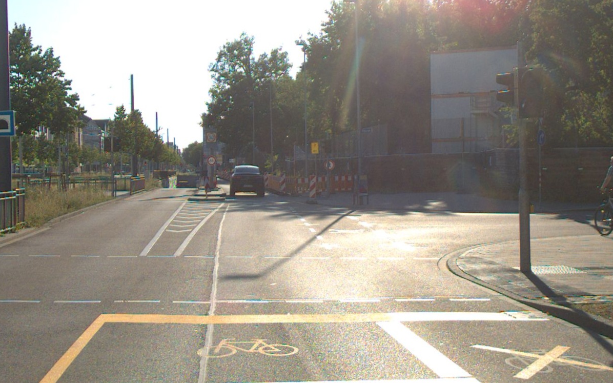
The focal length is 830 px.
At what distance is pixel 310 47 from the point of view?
7293 cm

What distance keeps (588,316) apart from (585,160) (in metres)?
28.3

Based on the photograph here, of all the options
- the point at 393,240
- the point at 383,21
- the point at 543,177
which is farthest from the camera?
the point at 383,21

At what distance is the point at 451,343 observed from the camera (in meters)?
7.70

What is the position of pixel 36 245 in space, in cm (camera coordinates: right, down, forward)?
(-547, 104, 1666)

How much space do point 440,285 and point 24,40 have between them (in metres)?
22.5

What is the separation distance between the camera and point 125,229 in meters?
21.3

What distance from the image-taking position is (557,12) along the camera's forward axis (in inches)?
1315

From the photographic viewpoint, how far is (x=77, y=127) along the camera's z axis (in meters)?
38.5

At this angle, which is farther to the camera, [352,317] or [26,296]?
[26,296]

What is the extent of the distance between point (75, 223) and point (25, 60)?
8.91 meters

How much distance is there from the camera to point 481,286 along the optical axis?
456 inches

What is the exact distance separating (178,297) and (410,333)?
11.4 feet

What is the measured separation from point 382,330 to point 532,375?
2.11 metres

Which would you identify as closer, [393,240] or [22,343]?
[22,343]

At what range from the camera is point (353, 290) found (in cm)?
1108

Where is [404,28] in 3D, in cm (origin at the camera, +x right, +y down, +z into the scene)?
(845, -1334, 7126)

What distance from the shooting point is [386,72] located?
2663 inches

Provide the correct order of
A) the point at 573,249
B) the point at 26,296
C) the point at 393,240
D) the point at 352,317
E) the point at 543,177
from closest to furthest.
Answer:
the point at 352,317 → the point at 26,296 → the point at 573,249 → the point at 393,240 → the point at 543,177

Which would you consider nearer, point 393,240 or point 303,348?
point 303,348

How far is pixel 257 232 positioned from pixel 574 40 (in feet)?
62.5

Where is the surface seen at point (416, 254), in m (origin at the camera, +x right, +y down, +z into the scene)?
(2.11, 1.15, 15.99)

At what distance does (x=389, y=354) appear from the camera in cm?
716
